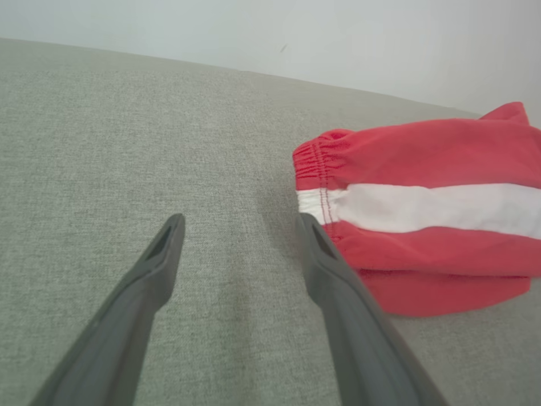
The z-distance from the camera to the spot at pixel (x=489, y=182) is 19.8 cm.
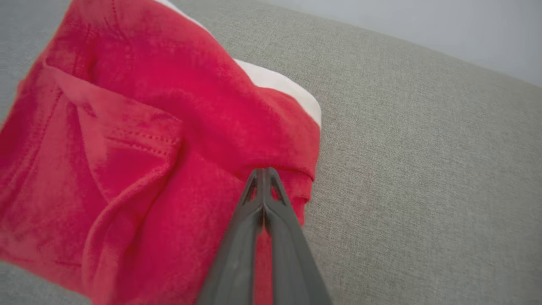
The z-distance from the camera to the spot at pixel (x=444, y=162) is 16.4 cm.
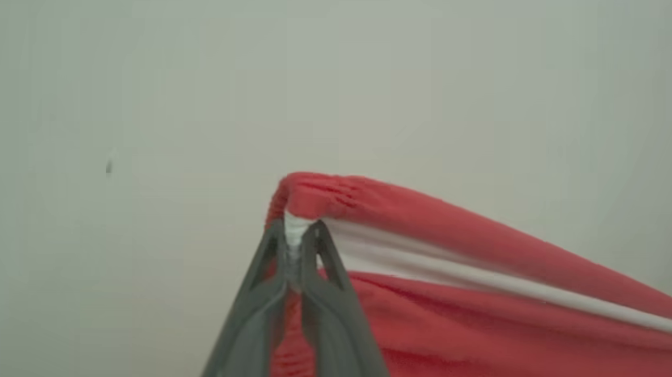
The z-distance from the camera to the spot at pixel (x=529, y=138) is 52.1 cm.
